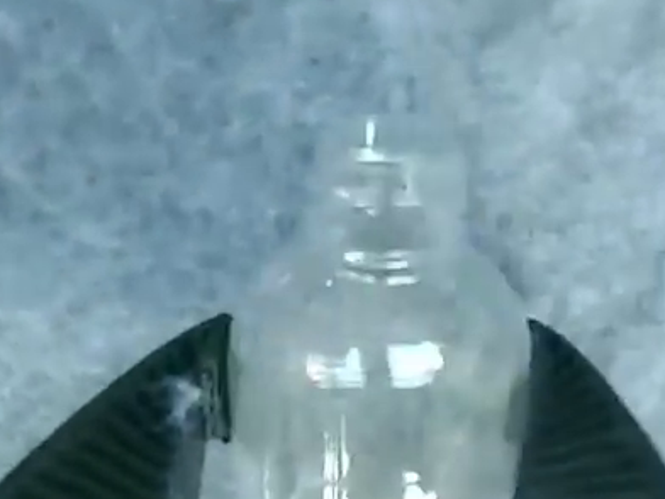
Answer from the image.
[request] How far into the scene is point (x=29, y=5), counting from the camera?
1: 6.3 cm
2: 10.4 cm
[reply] 2
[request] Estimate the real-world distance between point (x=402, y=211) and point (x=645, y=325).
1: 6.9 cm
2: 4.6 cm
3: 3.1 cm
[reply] 2
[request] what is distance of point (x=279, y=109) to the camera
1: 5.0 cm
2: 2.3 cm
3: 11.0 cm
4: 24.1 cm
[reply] 3
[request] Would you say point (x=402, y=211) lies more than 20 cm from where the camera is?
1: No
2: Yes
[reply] 1
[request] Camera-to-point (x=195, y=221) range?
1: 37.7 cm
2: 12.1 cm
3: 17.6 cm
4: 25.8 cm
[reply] 2
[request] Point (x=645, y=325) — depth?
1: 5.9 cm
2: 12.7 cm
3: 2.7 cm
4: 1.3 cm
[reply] 2
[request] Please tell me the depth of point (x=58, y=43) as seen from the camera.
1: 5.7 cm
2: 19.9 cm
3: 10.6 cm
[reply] 3
